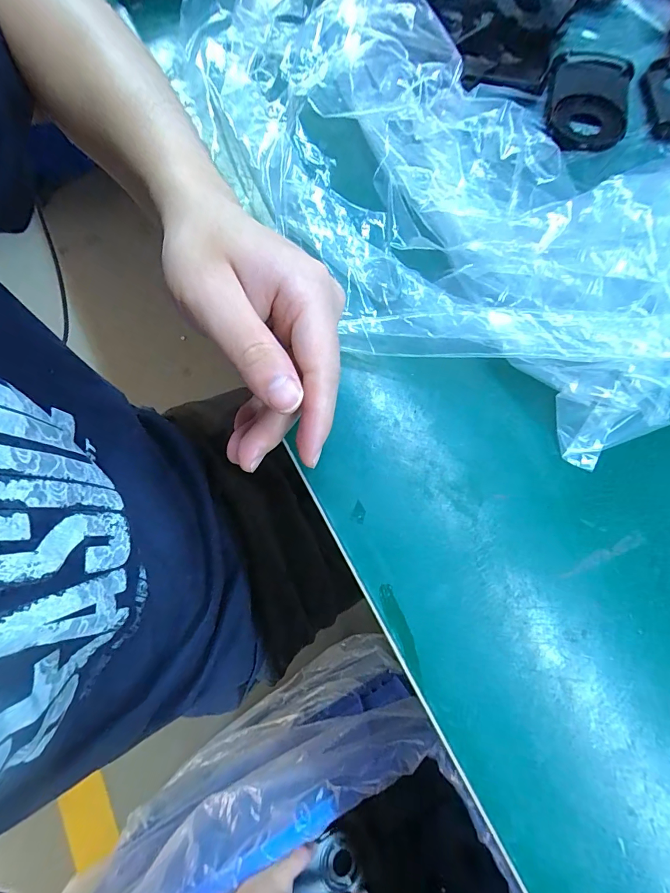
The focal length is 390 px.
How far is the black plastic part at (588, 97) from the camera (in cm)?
30.8
